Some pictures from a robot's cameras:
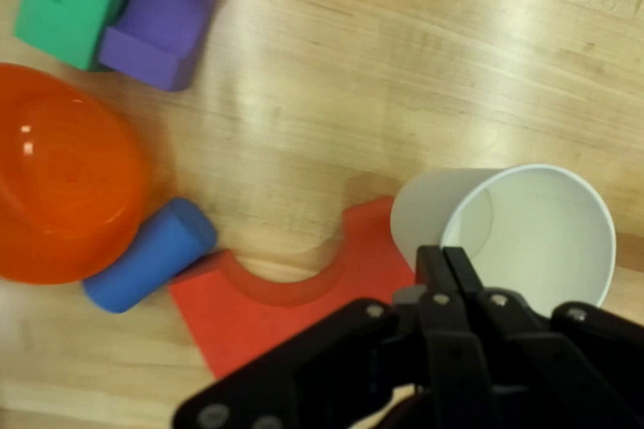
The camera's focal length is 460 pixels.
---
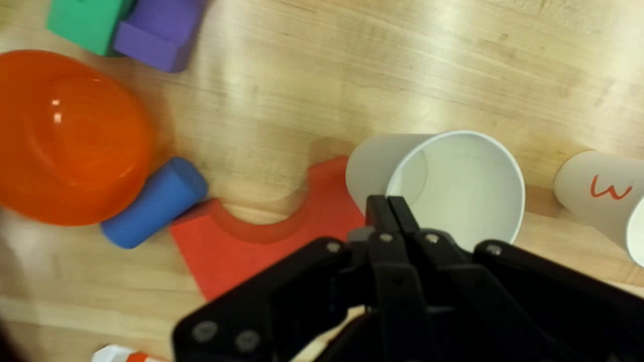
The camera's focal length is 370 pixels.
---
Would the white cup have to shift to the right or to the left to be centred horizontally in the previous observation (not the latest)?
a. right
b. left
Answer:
b
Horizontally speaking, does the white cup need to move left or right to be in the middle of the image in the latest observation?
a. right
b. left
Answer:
b
